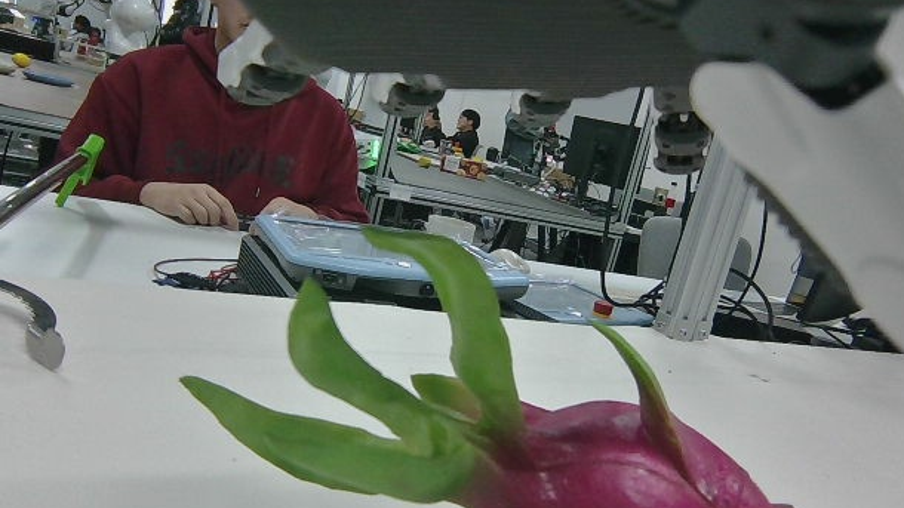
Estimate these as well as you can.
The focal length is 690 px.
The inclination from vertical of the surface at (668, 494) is 57 deg.
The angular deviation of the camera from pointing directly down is 79 deg.
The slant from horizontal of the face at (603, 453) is 22 deg.
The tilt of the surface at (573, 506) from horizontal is 61 deg.
